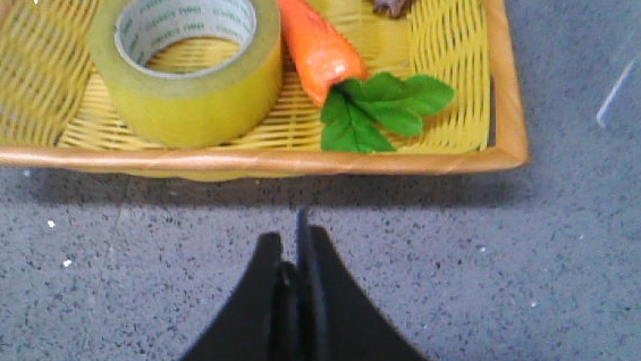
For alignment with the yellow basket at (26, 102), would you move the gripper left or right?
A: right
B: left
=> B
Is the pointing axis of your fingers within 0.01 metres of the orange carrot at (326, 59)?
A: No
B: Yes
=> A
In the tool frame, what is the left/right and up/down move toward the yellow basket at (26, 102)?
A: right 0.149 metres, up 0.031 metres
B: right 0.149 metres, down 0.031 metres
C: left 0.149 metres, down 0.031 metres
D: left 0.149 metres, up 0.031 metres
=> C
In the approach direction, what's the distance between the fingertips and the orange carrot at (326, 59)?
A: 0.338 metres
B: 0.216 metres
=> B
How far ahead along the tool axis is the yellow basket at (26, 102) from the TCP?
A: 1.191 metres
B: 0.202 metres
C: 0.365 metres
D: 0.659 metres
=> B
